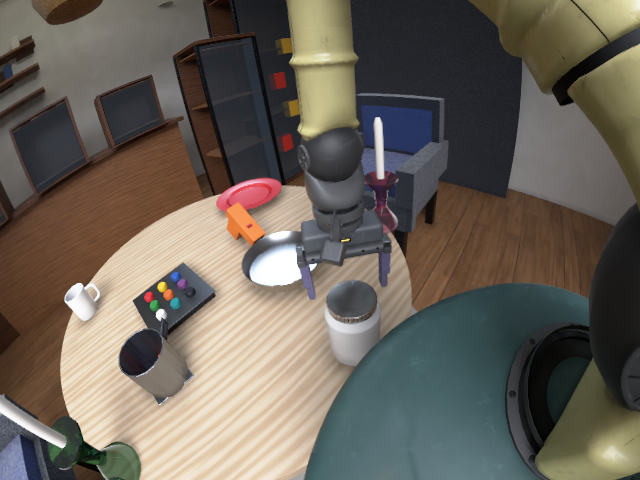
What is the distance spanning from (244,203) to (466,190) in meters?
2.150

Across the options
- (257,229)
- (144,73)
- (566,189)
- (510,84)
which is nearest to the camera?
(257,229)

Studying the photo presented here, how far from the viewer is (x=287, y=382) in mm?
422

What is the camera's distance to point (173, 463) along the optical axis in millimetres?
297

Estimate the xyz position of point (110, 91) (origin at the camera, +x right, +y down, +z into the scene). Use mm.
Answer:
(-1740, -1233, 1540)

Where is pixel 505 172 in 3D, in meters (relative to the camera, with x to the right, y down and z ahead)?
(1.647, -0.599, 1.971)

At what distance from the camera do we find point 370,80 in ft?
7.632

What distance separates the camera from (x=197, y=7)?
8.221 ft

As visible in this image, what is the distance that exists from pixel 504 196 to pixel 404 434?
2616mm

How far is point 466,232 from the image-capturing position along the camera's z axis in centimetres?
181.1

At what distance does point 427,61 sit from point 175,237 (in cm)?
233.2

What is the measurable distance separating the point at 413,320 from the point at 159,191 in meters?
2.809

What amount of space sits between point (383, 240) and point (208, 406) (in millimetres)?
413

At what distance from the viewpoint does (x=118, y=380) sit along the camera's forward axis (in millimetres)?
426

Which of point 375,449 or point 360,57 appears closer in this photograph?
point 375,449

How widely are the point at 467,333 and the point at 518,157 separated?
8.770 ft

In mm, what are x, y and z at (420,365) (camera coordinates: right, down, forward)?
(72, 90, 171)

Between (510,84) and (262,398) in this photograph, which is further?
(510,84)

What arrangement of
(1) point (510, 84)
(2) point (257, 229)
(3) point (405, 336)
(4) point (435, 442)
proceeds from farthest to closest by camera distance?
(1) point (510, 84)
(2) point (257, 229)
(3) point (405, 336)
(4) point (435, 442)

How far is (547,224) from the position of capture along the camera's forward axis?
1721mm

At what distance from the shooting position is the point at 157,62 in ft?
8.215

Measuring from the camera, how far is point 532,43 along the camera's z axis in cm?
6.2

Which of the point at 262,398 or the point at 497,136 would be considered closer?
the point at 262,398
